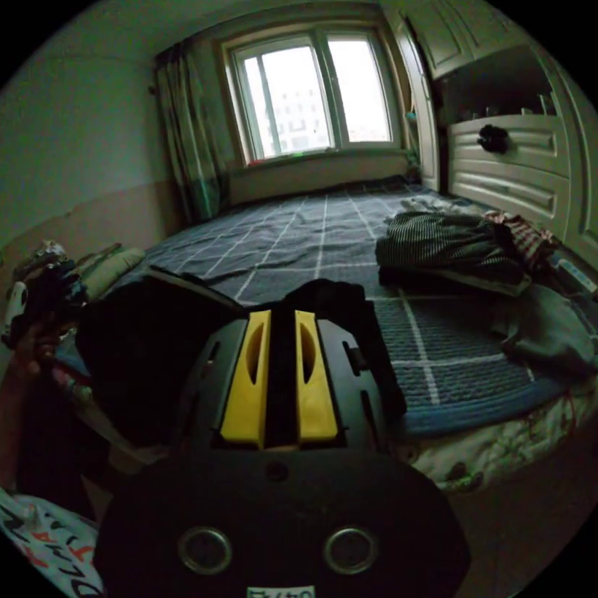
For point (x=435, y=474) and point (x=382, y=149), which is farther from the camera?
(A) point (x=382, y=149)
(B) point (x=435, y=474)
A
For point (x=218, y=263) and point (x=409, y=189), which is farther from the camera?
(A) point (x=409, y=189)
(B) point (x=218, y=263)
A
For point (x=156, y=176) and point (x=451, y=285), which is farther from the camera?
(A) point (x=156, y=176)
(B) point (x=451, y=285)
A
